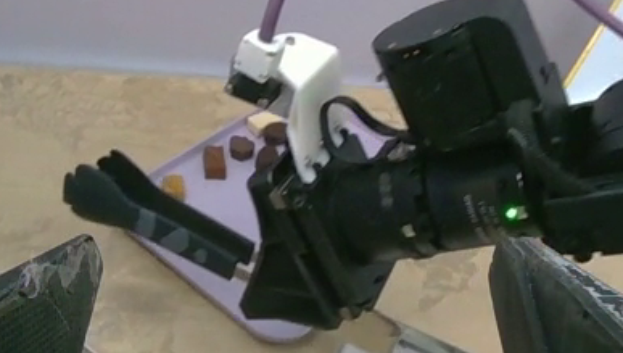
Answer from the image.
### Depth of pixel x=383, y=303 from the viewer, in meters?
about 0.639 meters

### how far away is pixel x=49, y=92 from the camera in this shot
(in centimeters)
about 74.3 centimeters

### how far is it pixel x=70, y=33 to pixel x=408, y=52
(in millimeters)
about 584 millimeters

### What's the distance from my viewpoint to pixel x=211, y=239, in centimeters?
about 43.9 centimeters

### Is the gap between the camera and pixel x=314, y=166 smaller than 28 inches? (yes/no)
yes

